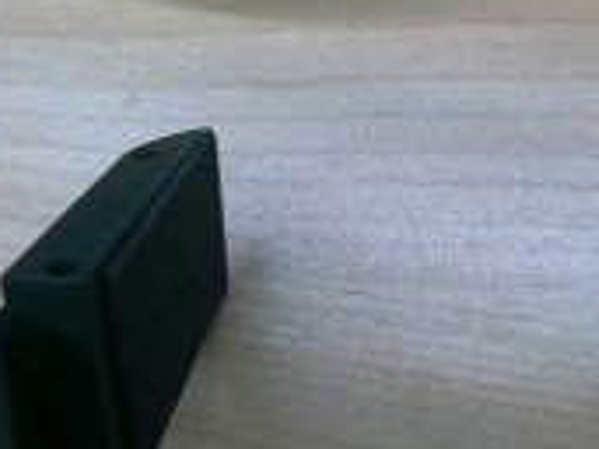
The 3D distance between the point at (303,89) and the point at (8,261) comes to 50 mm.
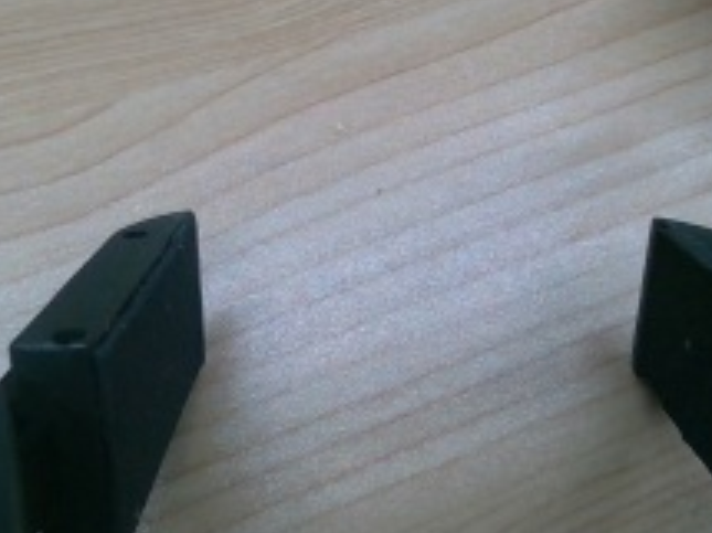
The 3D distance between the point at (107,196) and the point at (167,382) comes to 52 mm.
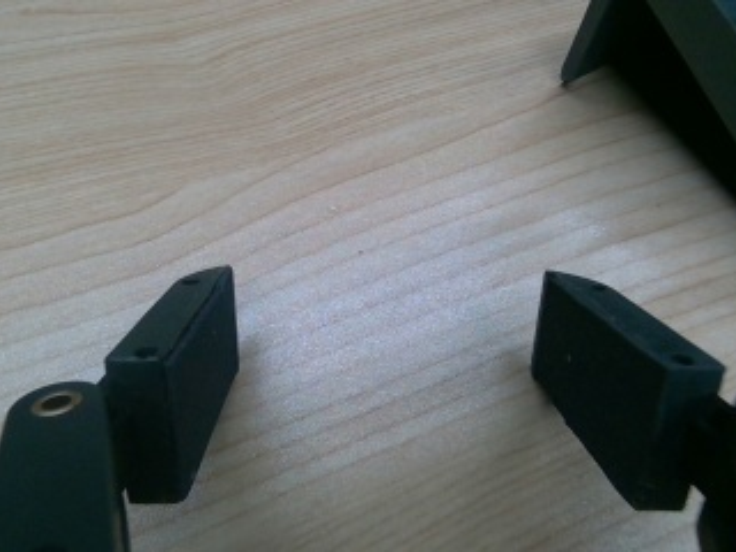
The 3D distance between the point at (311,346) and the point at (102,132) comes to 89 mm.
